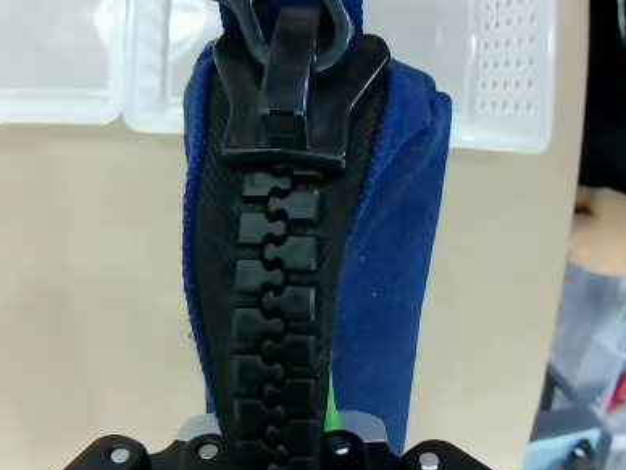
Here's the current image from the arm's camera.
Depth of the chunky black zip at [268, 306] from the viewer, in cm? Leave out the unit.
8.6
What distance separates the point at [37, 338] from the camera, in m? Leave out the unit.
0.334
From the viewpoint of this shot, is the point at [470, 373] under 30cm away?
nope
